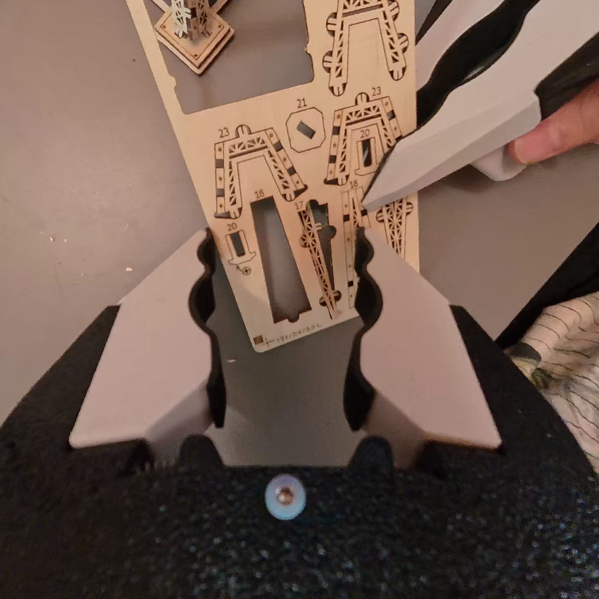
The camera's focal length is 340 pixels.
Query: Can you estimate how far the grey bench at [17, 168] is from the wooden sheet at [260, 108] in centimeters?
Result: 10.7cm.
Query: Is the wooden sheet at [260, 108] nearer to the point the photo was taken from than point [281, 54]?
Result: Yes.
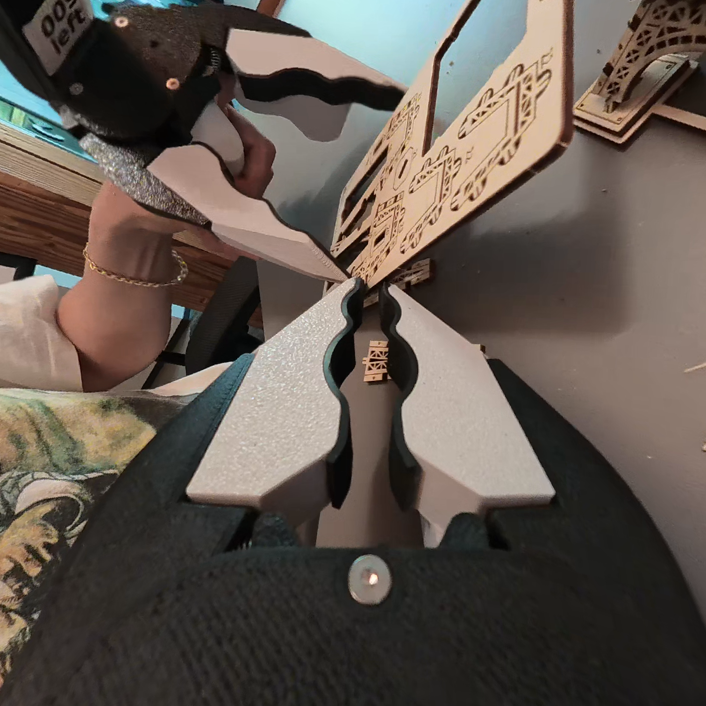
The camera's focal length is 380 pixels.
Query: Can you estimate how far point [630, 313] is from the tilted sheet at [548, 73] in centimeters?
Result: 6.4cm.
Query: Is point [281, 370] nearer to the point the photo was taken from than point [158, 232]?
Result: Yes.
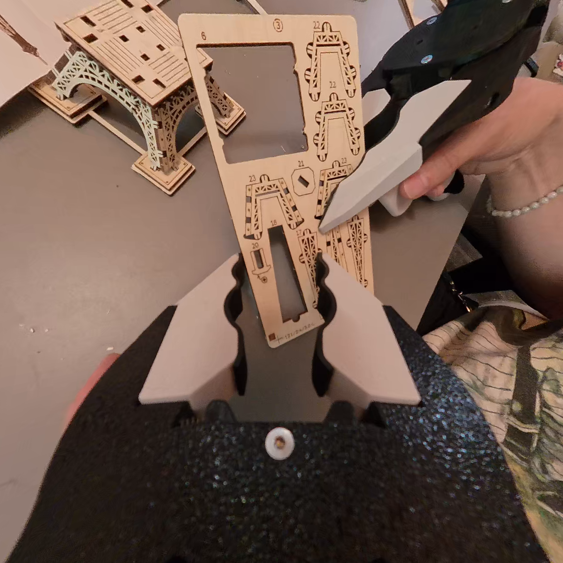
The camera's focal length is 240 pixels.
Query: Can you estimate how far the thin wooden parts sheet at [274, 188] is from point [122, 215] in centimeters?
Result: 8.8cm.
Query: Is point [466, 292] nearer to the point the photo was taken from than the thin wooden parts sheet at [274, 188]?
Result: No.
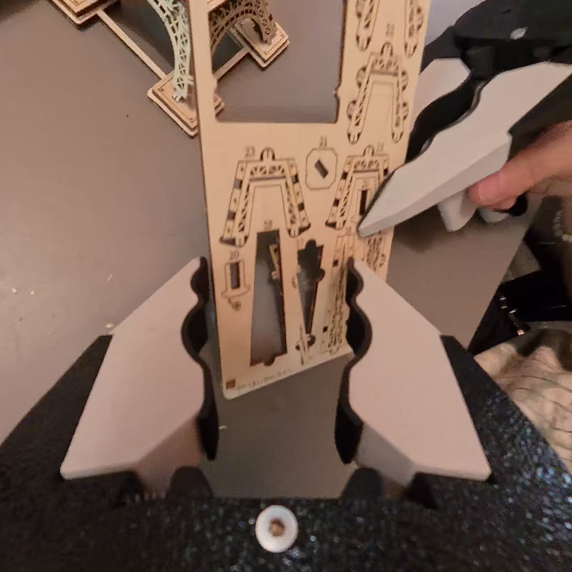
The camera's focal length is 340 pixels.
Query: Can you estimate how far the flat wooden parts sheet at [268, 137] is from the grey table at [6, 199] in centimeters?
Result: 9.9cm.
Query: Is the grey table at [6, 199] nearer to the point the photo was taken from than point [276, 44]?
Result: Yes.
